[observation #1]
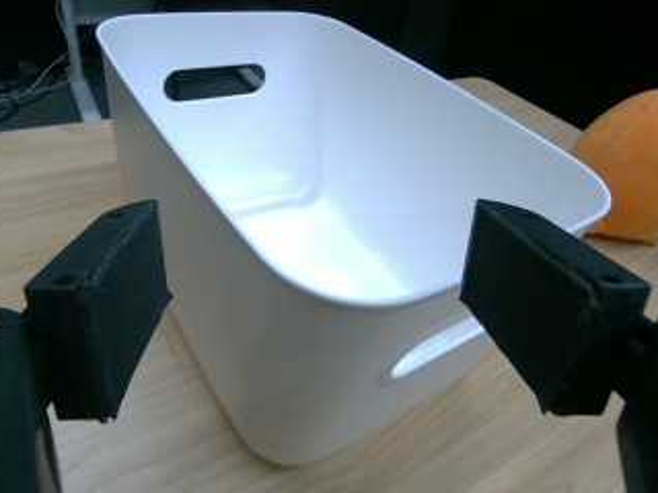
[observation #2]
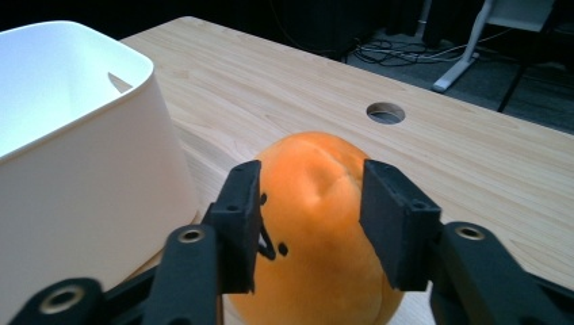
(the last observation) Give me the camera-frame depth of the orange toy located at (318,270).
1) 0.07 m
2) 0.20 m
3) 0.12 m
3)
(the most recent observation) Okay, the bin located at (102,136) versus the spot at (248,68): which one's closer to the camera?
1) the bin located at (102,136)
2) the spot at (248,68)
1)
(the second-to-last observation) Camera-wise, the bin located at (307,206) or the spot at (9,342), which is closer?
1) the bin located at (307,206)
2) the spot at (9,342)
2)
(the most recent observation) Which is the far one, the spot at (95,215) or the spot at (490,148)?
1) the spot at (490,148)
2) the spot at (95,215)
1)
